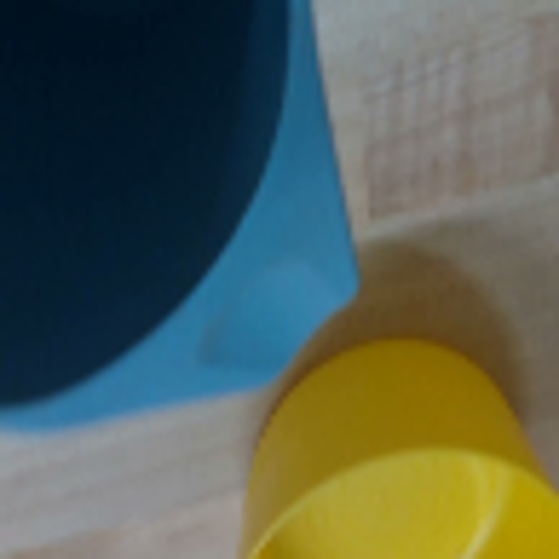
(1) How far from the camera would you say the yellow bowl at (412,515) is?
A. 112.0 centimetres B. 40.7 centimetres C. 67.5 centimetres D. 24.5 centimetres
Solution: D.
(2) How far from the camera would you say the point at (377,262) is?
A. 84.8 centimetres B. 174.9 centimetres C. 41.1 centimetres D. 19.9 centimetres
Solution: D.
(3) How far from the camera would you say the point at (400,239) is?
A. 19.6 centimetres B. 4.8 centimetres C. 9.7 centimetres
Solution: A.
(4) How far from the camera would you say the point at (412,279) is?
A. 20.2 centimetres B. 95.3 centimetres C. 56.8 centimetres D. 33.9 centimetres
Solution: A.
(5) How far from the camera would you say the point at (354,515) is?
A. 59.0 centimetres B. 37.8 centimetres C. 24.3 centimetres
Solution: C.
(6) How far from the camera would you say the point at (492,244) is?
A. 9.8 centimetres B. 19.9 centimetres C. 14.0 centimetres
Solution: B.
